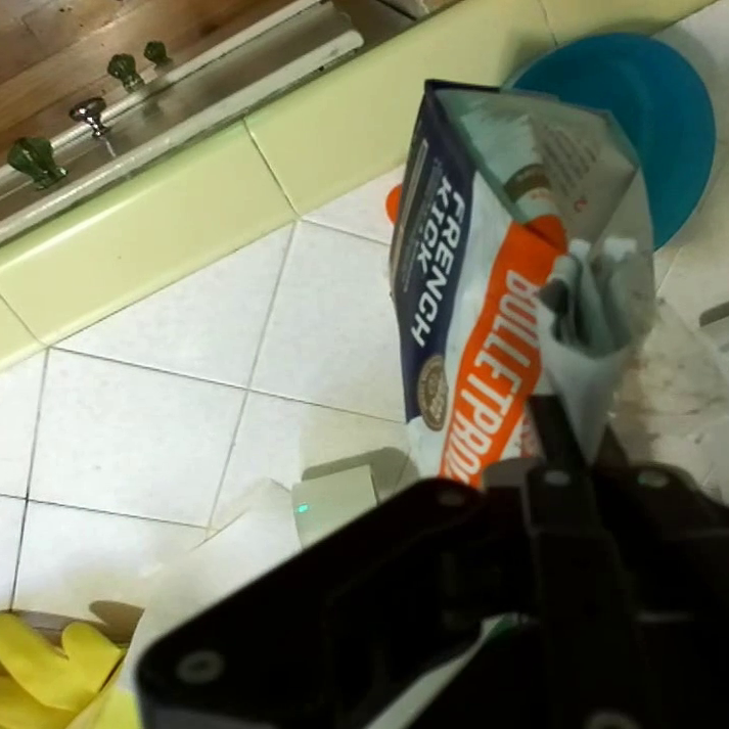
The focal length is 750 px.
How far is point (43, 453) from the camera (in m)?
0.441
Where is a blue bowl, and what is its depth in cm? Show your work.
Location: (681, 144)
Edge pixels: (569, 43), (705, 191)
Size in pixels = √((705 − 569)² + (191 − 43)²) = 201 px
True size ≈ 9.9 cm
Depth = focal length × true size ÷ size in pixels = 750 × 9.9 ÷ 201 = 36.9 cm
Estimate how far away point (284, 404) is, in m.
0.450
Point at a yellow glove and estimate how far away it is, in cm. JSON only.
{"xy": [37, 670], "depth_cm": 47.8}
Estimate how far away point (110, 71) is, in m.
1.126
